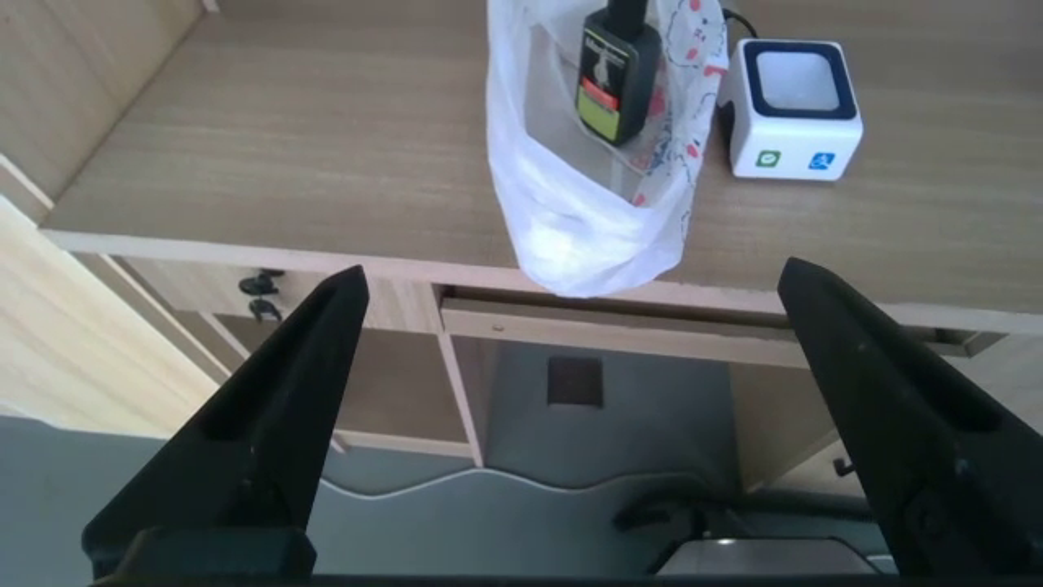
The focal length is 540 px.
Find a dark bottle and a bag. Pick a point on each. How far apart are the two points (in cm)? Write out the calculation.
Dark bottle: pixel (621, 51), depth: about 40.7 cm
Bag: pixel (595, 198), depth: about 30.9 cm
Gap in the image plane: about 13.6 cm
Depth gap = 40.7 - 30.9 = 9.8 cm
Total distance = sqrt(gap in the image plane^2 + depth gap^2) = sqrt(13.6^2 + 9.8^2) = 16.8 cm
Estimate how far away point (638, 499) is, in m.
0.969
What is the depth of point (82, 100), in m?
0.460
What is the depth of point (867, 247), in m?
0.423
